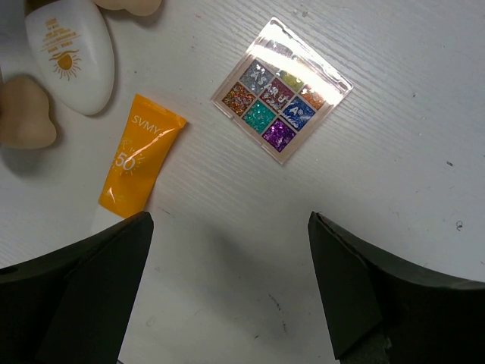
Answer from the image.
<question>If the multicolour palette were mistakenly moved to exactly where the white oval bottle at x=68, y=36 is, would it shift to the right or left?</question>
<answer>left</answer>
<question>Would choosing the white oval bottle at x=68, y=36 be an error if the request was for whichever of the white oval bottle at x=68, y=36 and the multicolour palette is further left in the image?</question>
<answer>no</answer>
